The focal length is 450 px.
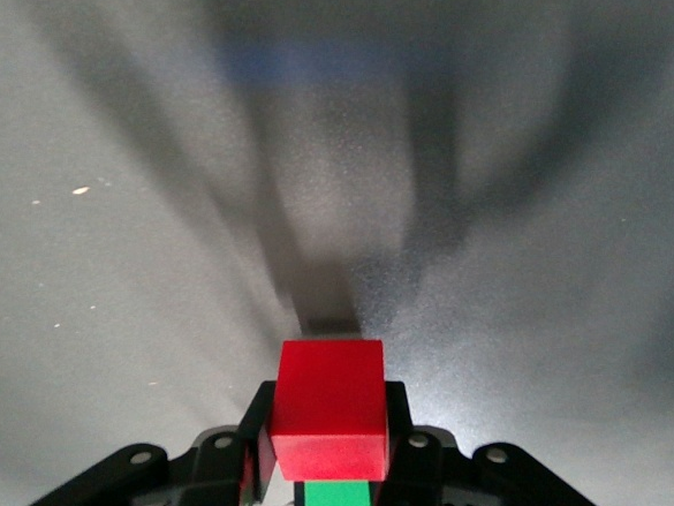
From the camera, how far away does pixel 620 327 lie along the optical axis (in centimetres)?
18.0

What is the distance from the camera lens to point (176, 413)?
22.8 cm

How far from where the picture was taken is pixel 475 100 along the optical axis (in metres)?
0.108

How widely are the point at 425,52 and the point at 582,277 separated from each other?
0.104 meters

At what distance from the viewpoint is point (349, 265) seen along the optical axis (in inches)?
5.91

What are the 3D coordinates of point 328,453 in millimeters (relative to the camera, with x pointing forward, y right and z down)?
(132, -2, 60)

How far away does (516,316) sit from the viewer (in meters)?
0.173

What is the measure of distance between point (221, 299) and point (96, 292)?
0.142 feet

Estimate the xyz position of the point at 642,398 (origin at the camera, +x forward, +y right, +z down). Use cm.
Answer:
(22.9, 16.2, 7.7)

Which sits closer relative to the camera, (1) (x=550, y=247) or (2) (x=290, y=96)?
(2) (x=290, y=96)

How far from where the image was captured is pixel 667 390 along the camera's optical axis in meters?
0.222

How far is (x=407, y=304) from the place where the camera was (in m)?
0.167

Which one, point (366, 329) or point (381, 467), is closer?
point (381, 467)

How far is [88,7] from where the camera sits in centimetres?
9.2

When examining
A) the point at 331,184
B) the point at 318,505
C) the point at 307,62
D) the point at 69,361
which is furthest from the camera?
the point at 69,361

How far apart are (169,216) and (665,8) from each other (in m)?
0.133

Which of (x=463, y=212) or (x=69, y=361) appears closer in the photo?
(x=463, y=212)

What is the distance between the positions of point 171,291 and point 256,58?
91mm

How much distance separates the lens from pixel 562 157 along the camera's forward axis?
4.71 inches

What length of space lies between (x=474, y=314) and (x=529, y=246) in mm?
39

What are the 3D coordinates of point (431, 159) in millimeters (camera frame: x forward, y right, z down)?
(120, 26, -25)

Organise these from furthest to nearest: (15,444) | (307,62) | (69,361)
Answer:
(15,444)
(69,361)
(307,62)

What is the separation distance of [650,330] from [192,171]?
0.189 m
